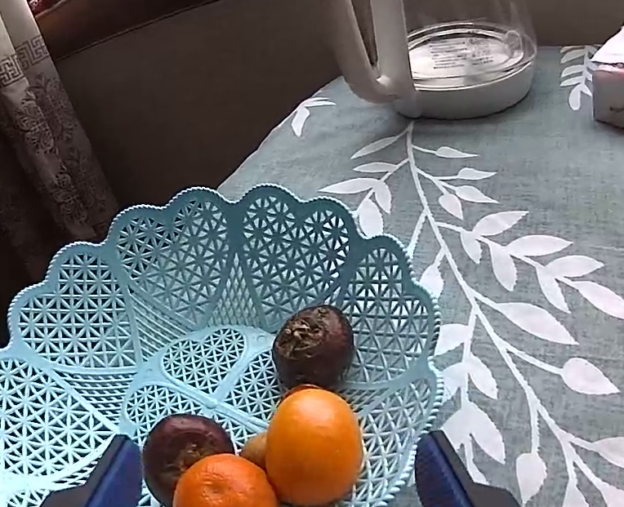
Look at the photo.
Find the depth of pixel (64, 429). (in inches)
8.6
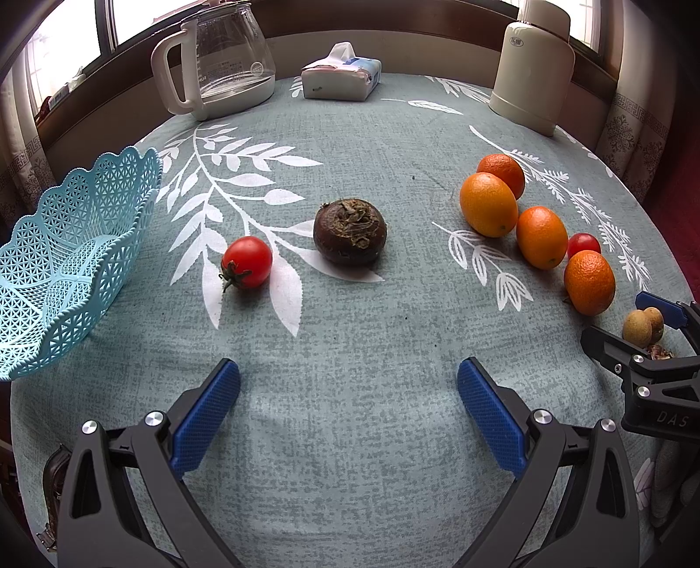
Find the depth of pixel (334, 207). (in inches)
5.4
